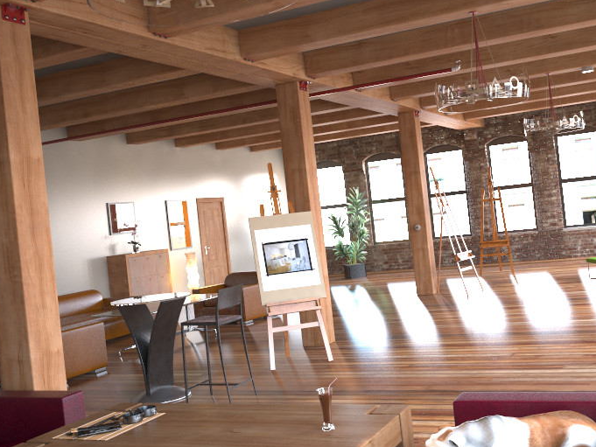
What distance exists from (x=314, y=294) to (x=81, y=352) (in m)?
2.68

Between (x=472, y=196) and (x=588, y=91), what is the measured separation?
15.6 feet

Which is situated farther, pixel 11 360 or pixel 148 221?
pixel 148 221

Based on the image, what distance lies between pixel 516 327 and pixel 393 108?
4.74 metres

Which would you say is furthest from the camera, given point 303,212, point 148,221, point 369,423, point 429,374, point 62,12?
point 148,221

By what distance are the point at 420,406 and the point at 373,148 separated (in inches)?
508

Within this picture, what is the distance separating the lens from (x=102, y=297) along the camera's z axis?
1232cm

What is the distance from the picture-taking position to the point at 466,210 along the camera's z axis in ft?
57.8

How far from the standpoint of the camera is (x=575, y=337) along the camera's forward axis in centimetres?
786

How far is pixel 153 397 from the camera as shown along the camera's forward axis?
6.93 metres

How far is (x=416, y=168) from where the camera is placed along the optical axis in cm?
1291

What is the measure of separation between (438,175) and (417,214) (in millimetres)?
5175

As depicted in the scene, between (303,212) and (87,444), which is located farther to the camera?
(303,212)

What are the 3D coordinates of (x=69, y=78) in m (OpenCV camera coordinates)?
(-2.51, -1.60, 8.53)

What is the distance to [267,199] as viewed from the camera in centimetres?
1817

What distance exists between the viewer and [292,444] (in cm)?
329

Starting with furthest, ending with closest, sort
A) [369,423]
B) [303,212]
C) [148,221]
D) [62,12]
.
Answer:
1. [148,221]
2. [303,212]
3. [62,12]
4. [369,423]

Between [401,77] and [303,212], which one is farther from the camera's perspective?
[401,77]

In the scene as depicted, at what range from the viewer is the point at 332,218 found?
17.9 metres

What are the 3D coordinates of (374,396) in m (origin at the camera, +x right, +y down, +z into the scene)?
(0.62, 1.40, 6.29)

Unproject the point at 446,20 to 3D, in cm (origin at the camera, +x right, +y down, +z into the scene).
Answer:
(133, -182, 690)

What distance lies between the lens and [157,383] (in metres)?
7.07

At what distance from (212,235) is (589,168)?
8.11 metres
